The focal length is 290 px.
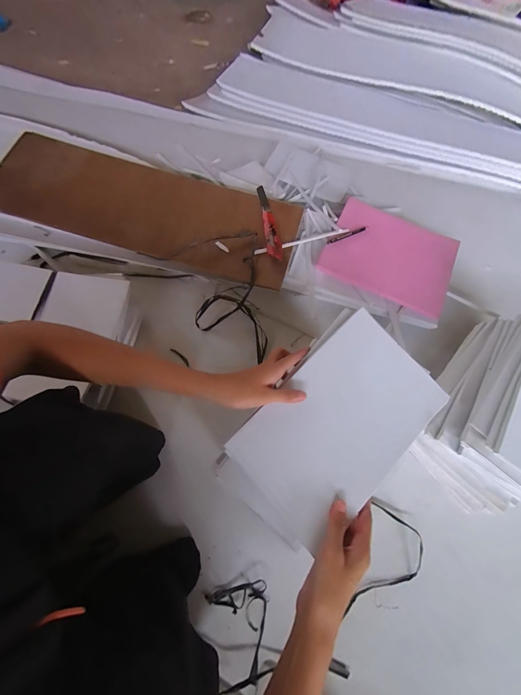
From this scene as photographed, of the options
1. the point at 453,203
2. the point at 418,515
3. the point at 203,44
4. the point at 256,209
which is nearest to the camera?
the point at 418,515

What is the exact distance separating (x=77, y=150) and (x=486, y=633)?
1.268 meters

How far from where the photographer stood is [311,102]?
88.5 cm

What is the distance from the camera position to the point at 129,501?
501 millimetres

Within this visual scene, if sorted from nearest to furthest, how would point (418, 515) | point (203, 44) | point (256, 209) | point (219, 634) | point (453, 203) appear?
point (219, 634)
point (418, 515)
point (256, 209)
point (453, 203)
point (203, 44)

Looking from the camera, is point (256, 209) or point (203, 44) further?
point (203, 44)

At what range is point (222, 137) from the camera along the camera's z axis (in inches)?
31.33

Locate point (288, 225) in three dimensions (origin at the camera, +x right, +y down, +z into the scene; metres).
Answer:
(0.062, -0.271, 0.640)

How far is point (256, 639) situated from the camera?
46.2 cm

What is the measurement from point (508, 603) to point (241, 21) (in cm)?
186.5

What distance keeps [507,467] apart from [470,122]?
0.930 metres

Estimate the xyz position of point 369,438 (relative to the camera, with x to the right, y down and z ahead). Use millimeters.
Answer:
(142, 118, 375)

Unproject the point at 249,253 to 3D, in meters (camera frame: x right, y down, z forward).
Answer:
(-0.022, -0.198, 0.609)

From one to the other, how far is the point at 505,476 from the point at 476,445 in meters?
0.062

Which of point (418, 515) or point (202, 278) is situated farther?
point (202, 278)

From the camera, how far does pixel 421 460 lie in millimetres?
535

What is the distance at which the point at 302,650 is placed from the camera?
0.851 feet

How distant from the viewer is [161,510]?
1.667ft

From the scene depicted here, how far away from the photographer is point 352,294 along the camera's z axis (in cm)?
61.0

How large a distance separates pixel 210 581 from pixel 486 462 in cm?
48.1

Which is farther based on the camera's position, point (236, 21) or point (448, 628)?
point (236, 21)

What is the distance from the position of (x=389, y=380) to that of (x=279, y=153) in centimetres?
69.6

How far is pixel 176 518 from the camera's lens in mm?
507
